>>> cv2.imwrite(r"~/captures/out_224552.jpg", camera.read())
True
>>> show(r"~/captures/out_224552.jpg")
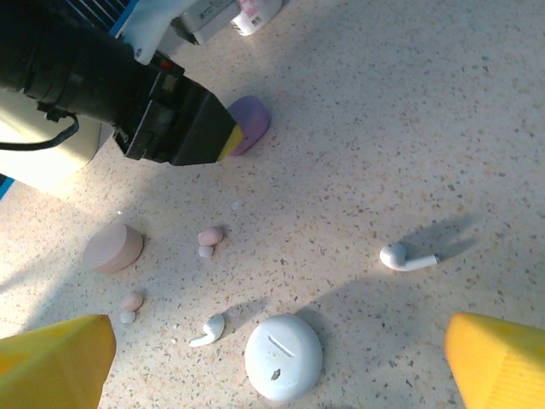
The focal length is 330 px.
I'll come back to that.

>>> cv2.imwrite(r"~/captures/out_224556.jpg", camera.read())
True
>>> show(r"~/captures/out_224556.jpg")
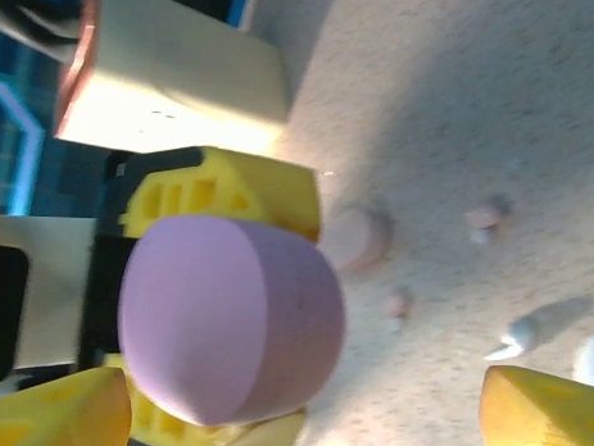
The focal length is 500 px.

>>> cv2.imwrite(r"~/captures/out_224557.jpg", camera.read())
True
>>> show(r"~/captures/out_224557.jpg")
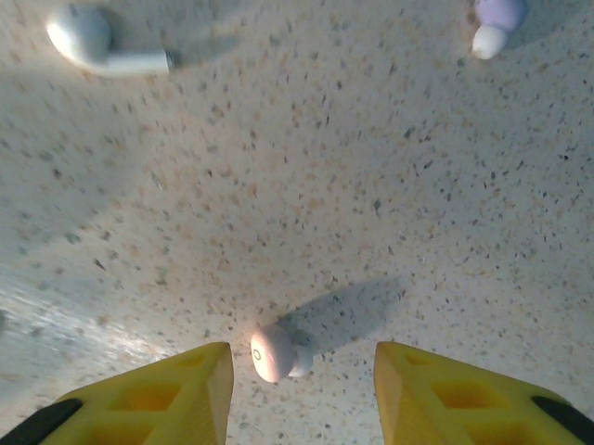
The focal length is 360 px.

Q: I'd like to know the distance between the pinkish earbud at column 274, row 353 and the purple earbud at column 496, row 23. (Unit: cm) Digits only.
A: 15.0
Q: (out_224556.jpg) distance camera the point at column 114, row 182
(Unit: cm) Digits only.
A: 16.4
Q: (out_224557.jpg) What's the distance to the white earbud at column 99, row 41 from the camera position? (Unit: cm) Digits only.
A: 10.3
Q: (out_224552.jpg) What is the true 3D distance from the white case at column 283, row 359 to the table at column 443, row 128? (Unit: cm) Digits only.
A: 18.6
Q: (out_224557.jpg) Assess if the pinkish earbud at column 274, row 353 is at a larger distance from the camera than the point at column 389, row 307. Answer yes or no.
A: No
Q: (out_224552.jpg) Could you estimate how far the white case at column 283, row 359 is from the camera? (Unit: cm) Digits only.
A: 19.4
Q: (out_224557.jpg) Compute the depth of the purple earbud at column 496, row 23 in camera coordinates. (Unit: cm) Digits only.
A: 13.8
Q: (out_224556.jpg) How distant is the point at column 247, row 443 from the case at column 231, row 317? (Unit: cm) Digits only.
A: 3.7
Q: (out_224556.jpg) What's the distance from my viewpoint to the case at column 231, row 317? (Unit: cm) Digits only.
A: 9.3
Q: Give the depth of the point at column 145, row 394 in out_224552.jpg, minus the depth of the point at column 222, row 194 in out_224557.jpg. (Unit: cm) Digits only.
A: 12.3
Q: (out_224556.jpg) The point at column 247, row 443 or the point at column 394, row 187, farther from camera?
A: point at column 394, row 187
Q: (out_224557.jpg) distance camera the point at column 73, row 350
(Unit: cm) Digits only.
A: 12.4
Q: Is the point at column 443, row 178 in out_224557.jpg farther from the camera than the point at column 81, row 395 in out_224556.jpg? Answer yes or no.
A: Yes
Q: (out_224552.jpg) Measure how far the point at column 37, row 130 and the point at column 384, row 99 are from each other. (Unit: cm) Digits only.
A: 38.9
